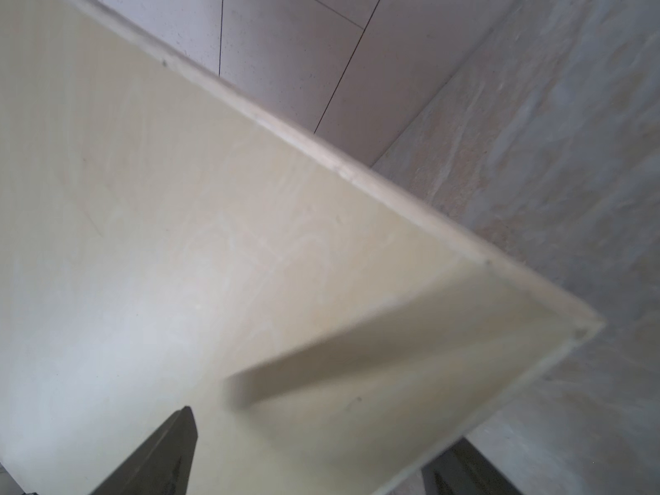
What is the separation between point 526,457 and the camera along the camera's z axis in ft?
0.347

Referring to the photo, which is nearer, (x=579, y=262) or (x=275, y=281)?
(x=275, y=281)

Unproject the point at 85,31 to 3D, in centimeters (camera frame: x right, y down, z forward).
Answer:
(-6.5, -5.4, 7.1)

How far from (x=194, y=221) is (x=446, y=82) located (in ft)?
0.864

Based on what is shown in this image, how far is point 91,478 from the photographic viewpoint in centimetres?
15.1

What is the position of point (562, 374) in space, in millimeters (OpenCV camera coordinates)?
(82, 42, 106)

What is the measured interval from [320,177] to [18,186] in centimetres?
12.7

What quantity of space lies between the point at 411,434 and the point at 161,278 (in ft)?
0.283

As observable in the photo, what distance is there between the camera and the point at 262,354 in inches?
3.23

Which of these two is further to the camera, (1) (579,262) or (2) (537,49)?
(2) (537,49)

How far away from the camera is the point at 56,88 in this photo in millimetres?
80

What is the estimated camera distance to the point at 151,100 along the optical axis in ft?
0.232

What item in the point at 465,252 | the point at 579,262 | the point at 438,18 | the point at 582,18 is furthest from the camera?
the point at 438,18

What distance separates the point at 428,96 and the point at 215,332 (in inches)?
10.91

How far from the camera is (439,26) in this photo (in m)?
0.232

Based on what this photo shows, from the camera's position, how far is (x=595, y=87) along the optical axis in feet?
0.439

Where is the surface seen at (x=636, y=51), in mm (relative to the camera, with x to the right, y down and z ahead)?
(118, -71, 125)

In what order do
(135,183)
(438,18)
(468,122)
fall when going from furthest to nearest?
1. (438,18)
2. (468,122)
3. (135,183)

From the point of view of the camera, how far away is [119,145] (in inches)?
3.11

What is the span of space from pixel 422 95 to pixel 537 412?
25.3 centimetres

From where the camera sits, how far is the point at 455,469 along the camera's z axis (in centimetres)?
7.1

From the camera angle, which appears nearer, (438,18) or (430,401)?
(430,401)

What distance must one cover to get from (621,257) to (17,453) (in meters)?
0.380
